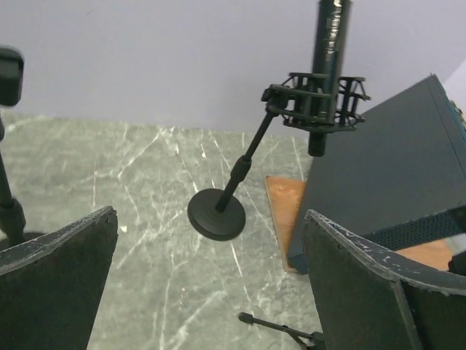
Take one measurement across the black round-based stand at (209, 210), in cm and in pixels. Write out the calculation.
Physical span ≈ 10.8 cm
Edges: (190, 200), (242, 229)
Span in the image = sqrt((242 - 190)^2 + (229 - 200)^2) = 60 px
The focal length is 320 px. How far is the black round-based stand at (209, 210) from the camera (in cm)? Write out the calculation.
Depth = focal length * physical span / span in the image = 320 * 10.8 / 60 = 57.6 cm
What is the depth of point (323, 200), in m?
0.58
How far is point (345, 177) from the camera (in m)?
0.59
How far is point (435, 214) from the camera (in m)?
0.38
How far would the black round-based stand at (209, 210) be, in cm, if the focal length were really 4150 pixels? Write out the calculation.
Depth = focal length * physical span / span in the image = 4150 * 10.8 / 60 = 747.0 cm
